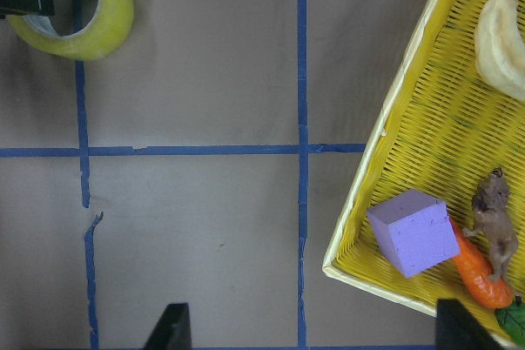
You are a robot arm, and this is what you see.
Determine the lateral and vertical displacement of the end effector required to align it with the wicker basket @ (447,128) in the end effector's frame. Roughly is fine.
right: 7 in, up: 3 in
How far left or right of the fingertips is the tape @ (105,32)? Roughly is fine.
left: 7 in
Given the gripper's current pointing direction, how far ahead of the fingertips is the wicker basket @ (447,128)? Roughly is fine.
roughly 12 in
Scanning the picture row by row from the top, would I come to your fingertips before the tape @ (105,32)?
no
